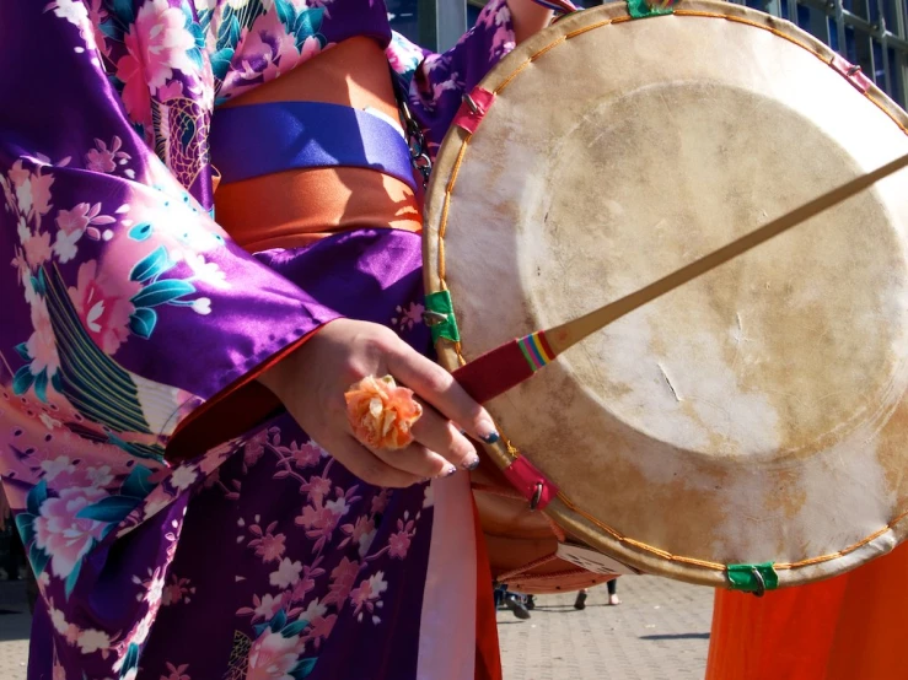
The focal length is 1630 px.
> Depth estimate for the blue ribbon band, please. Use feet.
4.8 ft
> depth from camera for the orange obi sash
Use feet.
4.8 ft
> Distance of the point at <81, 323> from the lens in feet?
4.2 ft
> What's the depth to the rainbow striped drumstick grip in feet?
4.0 ft
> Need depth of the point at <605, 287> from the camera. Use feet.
4.5 ft
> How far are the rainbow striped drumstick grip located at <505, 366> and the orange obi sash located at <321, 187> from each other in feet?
1.1 ft
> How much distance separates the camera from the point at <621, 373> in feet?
4.5 ft
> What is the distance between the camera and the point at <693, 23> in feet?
4.9 ft
